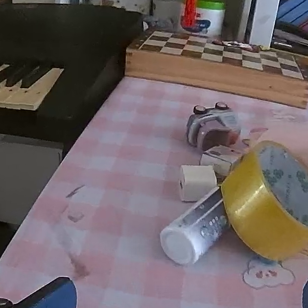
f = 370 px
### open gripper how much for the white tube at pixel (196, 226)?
3 centimetres

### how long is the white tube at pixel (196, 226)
6 centimetres

